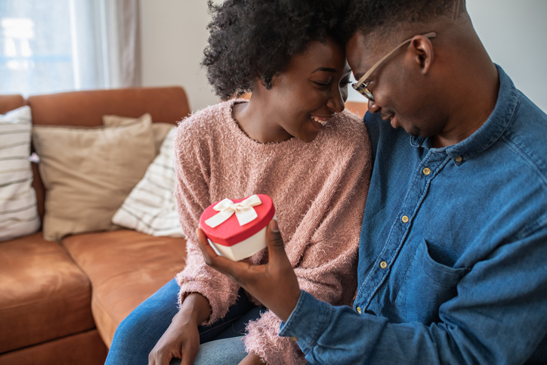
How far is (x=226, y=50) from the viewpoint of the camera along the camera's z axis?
111cm

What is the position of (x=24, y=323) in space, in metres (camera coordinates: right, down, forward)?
(-0.91, 0.52, 1.60)

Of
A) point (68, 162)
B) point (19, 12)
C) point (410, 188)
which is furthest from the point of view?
point (19, 12)

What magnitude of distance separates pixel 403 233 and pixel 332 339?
0.31m

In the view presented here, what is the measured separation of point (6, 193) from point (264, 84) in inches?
57.5

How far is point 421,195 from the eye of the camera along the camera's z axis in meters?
0.96

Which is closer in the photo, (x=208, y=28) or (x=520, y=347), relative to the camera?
(x=520, y=347)

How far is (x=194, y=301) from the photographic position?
3.64 ft

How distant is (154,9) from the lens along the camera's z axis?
304cm

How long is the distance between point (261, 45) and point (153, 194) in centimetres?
134

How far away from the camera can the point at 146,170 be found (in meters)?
2.25

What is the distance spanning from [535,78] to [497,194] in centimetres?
77

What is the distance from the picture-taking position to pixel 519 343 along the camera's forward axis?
74 centimetres

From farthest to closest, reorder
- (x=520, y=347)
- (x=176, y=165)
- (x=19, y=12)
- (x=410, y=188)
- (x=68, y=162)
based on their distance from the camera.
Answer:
(x=19, y=12), (x=68, y=162), (x=176, y=165), (x=410, y=188), (x=520, y=347)

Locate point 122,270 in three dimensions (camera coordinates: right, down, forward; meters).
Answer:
(-0.60, 0.35, 1.74)

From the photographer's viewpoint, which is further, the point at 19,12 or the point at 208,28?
the point at 19,12

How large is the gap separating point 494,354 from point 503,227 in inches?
8.7

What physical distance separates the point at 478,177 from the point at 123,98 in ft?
6.75

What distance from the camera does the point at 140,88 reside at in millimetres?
2516

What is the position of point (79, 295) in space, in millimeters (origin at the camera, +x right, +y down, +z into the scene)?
(-754, 441, 1702)

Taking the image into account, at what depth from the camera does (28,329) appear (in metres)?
1.62

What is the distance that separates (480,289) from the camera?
2.51 ft

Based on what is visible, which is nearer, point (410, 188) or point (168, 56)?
point (410, 188)
